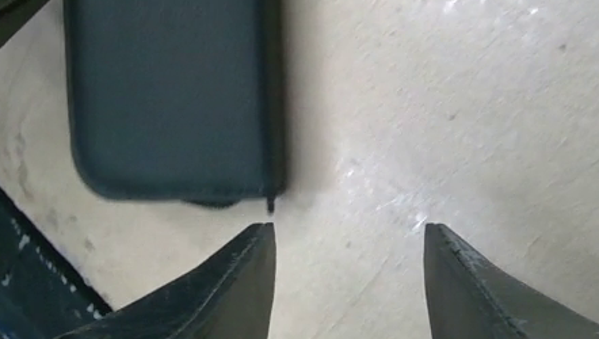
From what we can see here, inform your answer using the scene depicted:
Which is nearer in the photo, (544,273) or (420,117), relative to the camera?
(544,273)

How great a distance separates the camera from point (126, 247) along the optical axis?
0.305 metres

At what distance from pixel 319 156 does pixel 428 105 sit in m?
0.050

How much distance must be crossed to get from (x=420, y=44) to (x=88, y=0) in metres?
0.138

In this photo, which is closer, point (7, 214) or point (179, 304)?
point (179, 304)

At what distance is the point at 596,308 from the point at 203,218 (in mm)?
167

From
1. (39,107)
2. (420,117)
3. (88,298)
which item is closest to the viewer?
(420,117)

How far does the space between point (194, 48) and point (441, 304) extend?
0.487 ft

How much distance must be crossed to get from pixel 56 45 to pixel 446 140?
0.239 metres

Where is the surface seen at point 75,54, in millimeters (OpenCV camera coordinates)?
(-92, -48, 250)

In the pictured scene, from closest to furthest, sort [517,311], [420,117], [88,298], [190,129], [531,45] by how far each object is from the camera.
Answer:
[517,311]
[531,45]
[420,117]
[190,129]
[88,298]

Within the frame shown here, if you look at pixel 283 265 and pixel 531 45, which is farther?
pixel 283 265

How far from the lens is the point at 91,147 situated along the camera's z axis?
25.0 centimetres

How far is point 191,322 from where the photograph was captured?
3.30 inches

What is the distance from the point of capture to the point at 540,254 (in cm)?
17.8

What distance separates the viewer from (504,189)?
184 mm

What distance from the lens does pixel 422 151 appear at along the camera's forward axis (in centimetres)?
20.1

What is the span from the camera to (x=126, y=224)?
30.5 centimetres

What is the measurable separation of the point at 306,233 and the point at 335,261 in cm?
1.6

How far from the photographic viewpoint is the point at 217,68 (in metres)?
0.224

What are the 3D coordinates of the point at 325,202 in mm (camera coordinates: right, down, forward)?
(11, 13, 228)

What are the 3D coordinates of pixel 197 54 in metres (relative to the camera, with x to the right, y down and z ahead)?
(-0.038, -0.044, 0.227)

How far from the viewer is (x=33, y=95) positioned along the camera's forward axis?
0.353 m
